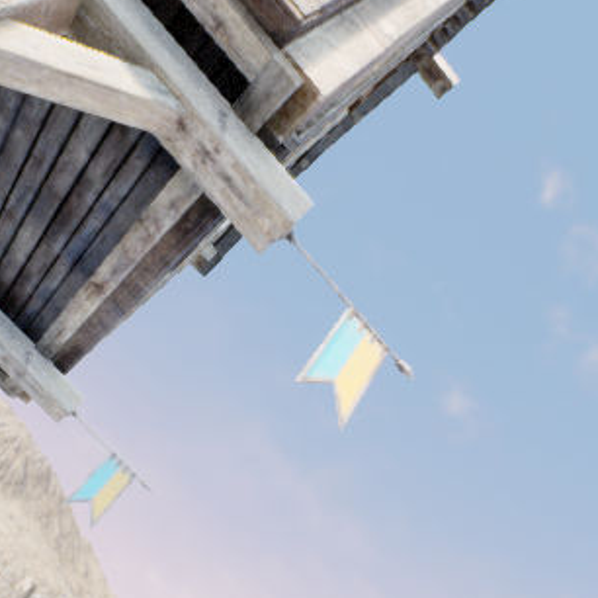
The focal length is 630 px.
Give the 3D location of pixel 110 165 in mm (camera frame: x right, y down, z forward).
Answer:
(-987, -675, 3221)

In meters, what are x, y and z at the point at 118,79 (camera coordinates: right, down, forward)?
(-0.70, -0.82, 2.40)

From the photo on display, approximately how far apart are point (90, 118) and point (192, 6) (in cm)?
88

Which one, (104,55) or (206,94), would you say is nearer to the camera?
(104,55)

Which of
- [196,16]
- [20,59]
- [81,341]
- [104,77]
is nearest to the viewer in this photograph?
[20,59]

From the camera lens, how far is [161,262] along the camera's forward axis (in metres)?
3.48

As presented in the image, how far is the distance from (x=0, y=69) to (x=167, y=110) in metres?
0.62

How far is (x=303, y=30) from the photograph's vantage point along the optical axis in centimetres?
258

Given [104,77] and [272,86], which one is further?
[272,86]

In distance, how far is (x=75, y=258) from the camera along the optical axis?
3.77 metres

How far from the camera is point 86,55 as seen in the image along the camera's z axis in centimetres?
235

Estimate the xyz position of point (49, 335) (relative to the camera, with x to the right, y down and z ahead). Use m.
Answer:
(-1.79, 0.27, 4.31)

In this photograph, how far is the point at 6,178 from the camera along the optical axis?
365 centimetres

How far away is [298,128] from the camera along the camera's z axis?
276cm

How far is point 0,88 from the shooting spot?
129 inches

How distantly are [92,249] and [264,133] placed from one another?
145cm

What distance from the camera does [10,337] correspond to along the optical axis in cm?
442

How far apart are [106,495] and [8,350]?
4.23ft

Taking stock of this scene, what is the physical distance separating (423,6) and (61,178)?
2.13 m

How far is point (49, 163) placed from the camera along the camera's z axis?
341 cm

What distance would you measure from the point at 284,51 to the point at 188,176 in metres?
0.75

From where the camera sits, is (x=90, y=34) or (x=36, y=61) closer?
(x=36, y=61)

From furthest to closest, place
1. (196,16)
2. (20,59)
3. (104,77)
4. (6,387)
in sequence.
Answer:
(6,387) → (196,16) → (104,77) → (20,59)
